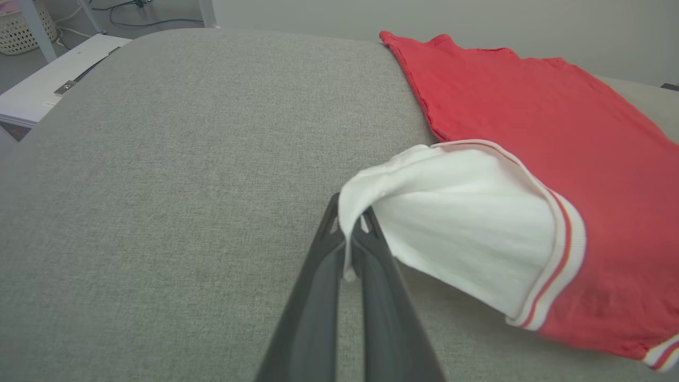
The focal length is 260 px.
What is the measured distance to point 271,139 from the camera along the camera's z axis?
0.226 metres

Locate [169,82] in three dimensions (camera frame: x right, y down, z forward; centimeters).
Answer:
(-17.9, -10.3, 26.6)

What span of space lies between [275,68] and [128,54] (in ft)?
0.627

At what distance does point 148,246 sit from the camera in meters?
0.165

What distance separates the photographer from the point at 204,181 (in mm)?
196

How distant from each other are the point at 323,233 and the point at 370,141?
163 millimetres

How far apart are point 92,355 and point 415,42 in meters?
0.449

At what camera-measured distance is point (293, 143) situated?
0.737 feet

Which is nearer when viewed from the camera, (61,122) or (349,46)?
(61,122)

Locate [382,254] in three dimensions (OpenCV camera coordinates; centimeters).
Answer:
(1.2, 2.1, 7.4)

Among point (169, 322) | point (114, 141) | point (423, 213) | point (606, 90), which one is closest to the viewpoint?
point (423, 213)

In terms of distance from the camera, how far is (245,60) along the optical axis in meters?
0.299

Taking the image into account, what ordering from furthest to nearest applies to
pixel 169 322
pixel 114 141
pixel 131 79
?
pixel 131 79 > pixel 114 141 > pixel 169 322

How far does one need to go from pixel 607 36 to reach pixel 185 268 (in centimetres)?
87.0

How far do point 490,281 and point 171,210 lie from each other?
0.202 meters

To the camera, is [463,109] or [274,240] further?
[463,109]

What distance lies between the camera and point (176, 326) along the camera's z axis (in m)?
0.144

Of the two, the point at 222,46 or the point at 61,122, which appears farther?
the point at 222,46

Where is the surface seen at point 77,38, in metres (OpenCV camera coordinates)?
(-1.008, -0.546, 0.933)

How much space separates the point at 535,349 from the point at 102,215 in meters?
0.301

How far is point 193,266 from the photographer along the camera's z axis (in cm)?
16.2

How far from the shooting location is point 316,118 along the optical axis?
0.245 m

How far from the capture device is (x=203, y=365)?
13.7 centimetres
